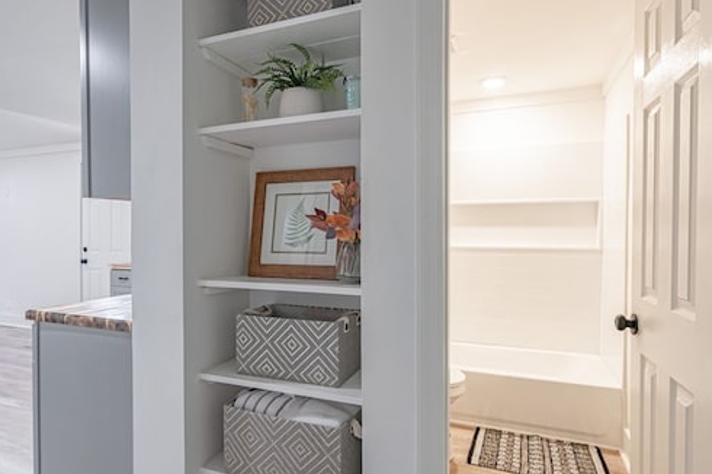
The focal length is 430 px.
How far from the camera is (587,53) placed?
2.60m

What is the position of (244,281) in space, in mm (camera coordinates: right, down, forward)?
(-364, 145, 1393)

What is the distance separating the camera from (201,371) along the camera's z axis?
144 cm

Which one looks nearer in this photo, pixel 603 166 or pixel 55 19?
pixel 55 19

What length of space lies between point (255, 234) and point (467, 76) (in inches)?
83.2

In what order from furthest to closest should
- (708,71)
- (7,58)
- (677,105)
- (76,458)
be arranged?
1. (7,58)
2. (76,458)
3. (677,105)
4. (708,71)

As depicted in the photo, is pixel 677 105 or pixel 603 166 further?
pixel 603 166

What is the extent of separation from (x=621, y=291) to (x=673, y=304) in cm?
162

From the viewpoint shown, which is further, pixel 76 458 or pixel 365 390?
pixel 76 458

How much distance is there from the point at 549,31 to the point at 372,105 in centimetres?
170

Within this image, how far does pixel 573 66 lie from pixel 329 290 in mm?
2477

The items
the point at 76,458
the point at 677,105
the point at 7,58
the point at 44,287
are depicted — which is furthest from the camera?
the point at 44,287

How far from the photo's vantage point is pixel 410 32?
1.11 m

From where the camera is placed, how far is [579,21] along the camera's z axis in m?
2.22

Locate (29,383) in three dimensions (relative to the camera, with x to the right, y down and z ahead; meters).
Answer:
(-2.70, 1.21, 3.47)

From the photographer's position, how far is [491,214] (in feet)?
11.3

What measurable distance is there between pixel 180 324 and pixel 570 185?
288 centimetres

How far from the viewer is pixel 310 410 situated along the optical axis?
134 cm

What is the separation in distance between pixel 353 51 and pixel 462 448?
224 cm

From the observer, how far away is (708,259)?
101cm

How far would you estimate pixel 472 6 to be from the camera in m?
2.06

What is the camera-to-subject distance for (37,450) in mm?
1666

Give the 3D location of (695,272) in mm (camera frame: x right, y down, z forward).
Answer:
(845, 89, 1100)
